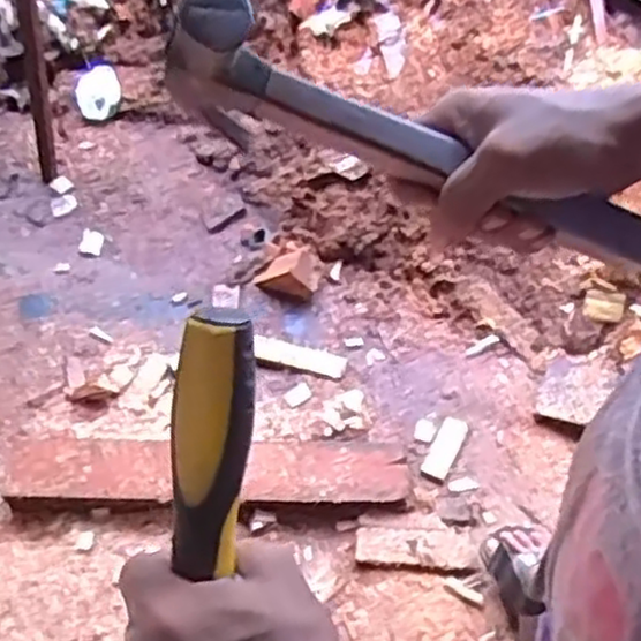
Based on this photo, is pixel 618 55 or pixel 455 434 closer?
pixel 455 434

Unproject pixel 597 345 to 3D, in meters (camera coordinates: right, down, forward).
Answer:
(0.529, 0.047, 1.566)

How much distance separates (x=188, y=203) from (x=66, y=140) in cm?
41.4

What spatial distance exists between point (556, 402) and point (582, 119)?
45.87 inches

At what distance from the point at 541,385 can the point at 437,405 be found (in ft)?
0.641

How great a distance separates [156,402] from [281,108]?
124.3 centimetres

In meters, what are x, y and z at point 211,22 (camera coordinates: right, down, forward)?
(-0.043, -0.120, 0.350)

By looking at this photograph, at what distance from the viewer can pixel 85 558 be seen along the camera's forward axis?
4.650ft

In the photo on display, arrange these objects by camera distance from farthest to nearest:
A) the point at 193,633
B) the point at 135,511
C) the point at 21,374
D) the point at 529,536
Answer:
the point at 21,374 > the point at 135,511 > the point at 529,536 > the point at 193,633

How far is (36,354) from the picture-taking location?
169.1 centimetres

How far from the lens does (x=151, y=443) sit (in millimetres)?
1480

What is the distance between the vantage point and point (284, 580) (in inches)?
13.96

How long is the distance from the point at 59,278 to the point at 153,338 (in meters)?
0.276

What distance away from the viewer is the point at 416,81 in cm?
176.3

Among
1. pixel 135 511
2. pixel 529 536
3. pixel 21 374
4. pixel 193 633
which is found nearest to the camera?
pixel 193 633

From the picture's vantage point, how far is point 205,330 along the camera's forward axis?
32.1 centimetres

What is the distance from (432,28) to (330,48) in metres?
0.235

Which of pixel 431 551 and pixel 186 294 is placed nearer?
pixel 431 551

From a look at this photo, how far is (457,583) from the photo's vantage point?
1334 mm

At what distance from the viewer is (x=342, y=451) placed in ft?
4.794

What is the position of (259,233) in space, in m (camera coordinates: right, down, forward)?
(-0.128, -0.185, 1.823)

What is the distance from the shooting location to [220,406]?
331 millimetres

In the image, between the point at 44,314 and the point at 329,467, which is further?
the point at 44,314
